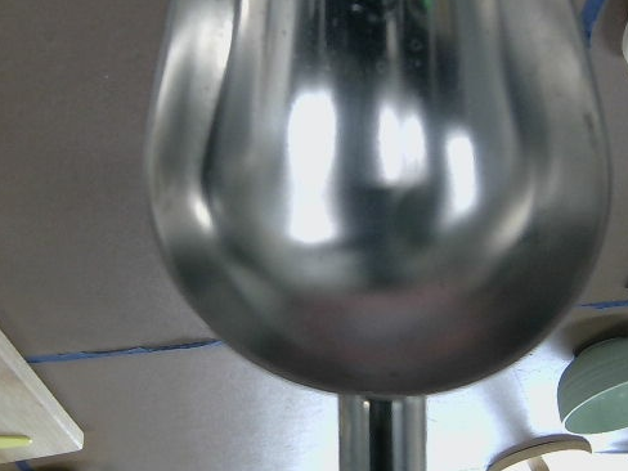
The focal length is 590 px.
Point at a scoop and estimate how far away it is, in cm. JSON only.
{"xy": [377, 151], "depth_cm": 9.5}
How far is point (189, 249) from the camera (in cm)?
10.8
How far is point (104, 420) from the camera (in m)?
0.537
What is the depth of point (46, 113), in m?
0.285
